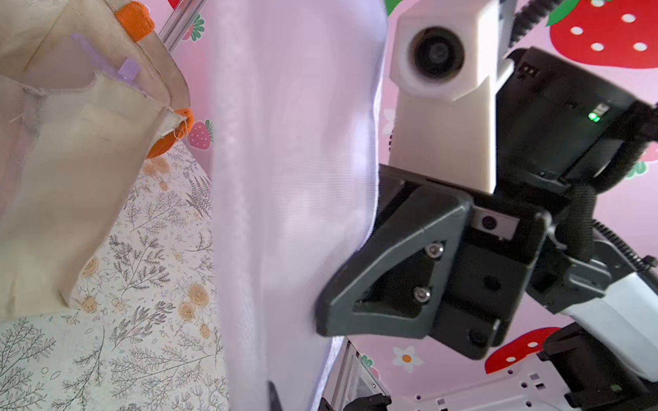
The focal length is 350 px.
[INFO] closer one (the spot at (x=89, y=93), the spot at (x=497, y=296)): The spot at (x=497, y=296).
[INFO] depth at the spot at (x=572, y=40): 24.1 in.
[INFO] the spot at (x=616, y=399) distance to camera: 15.6 in.
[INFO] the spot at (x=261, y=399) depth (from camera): 2.8 in.
